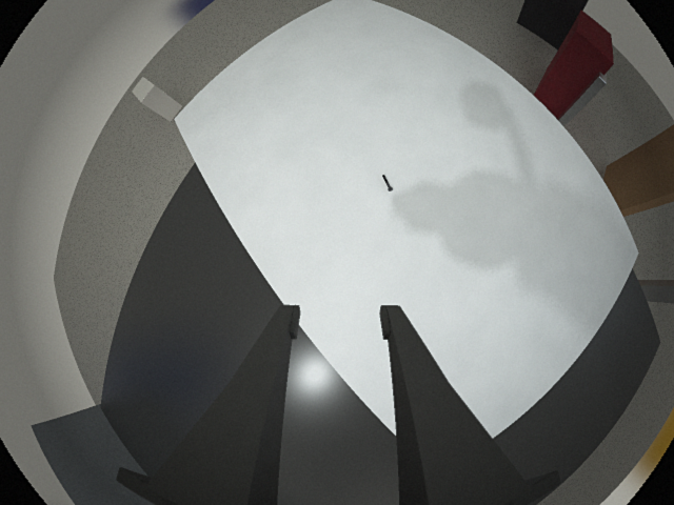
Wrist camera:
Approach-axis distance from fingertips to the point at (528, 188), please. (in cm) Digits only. 13.2
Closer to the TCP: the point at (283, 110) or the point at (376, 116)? point at (376, 116)
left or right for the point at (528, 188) right
